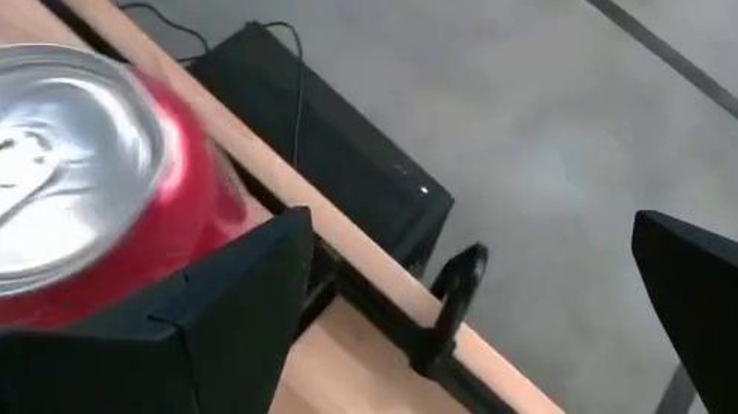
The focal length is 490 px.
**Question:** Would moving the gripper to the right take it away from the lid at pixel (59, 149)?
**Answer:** Yep.

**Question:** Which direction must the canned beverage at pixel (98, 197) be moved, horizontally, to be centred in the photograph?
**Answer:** right

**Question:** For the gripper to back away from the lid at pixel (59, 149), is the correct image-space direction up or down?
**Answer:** down

